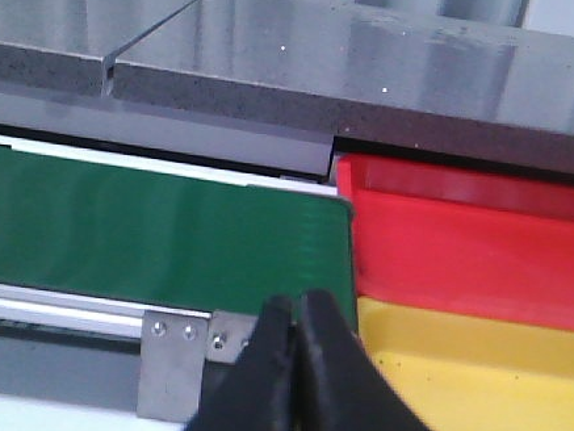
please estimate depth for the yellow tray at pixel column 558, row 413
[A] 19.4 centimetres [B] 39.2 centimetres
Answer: [B]
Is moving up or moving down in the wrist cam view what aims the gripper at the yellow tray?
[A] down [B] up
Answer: [A]
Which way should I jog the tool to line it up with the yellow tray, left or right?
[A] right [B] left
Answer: [A]
